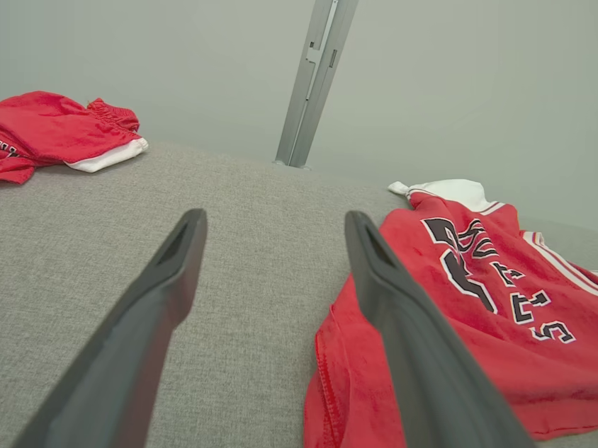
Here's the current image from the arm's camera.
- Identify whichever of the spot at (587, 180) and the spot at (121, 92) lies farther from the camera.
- The spot at (587, 180).
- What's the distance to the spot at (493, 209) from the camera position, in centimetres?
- Around 49.3 cm.
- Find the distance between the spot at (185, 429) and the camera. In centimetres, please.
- Around 17.8 cm.
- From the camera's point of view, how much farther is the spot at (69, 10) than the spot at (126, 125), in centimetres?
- Around 14.9 cm.
